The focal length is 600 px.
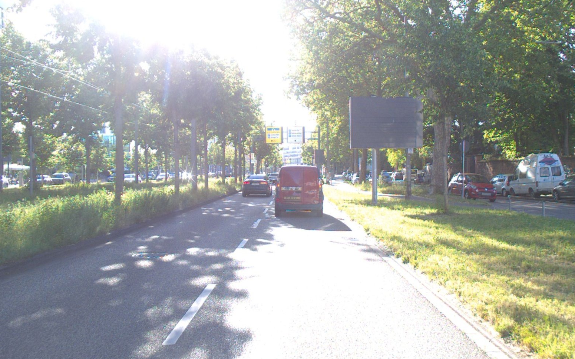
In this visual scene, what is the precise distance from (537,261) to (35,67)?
3540cm

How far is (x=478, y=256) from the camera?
34.7ft

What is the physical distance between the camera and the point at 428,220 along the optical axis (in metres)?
17.1

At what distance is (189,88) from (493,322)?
25055 mm

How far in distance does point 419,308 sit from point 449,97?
46.8 ft

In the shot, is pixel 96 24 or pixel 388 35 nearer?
pixel 96 24

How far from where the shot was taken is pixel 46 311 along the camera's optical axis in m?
6.84

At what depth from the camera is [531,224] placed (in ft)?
48.6

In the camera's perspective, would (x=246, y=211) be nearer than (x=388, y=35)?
No

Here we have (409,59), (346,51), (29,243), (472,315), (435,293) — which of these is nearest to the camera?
(472,315)

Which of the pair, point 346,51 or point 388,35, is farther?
point 346,51

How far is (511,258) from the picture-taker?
10199mm

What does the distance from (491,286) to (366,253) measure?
184 inches

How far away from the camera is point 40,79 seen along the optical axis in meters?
39.7

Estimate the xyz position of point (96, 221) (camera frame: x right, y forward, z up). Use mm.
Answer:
(-4236, 13462, -896)

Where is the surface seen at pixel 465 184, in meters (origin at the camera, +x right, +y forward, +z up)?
(9.84, 32.75, -0.26)

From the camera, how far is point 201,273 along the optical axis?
9.37 meters

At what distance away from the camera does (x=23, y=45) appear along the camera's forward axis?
37.1 meters

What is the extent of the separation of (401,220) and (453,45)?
6283 millimetres

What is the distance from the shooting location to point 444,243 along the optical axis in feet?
40.7

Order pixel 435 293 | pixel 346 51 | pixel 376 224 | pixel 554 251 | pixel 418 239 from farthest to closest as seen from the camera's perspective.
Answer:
pixel 346 51
pixel 376 224
pixel 418 239
pixel 554 251
pixel 435 293

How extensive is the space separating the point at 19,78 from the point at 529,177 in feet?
106

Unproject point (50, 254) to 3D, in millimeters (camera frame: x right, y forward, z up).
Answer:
(-4039, 10351, -1217)
